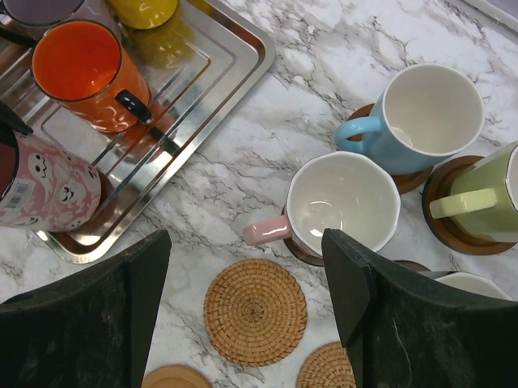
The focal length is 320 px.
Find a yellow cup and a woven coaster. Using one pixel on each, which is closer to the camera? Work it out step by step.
Yellow cup: pixel (137, 14), depth ≈ 37.1 cm
Woven coaster: pixel (254, 309), depth ≈ 33.0 cm
Depths: 33.0 < 37.1
Closer to the camera: woven coaster
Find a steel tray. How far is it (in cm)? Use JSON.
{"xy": [218, 56], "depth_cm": 39.4}
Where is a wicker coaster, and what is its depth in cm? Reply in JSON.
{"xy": [328, 368], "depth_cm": 31.7}
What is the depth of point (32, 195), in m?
0.255
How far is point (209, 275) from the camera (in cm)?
34.2
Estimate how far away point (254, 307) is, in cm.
33.0
